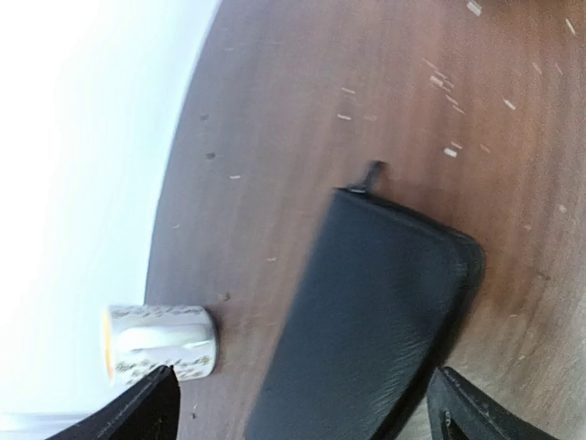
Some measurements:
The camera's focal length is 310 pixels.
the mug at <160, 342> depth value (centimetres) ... 27
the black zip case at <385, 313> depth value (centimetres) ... 14
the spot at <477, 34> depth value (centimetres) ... 15
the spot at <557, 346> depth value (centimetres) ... 10
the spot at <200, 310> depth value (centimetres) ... 34
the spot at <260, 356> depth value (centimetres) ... 26
